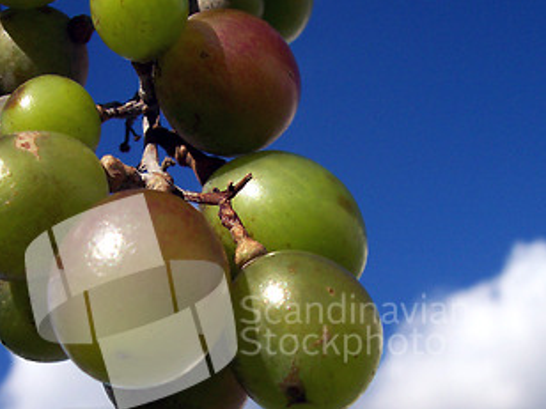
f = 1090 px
The estimated width of the green grape located at (133, 285) is 2.0 cm.
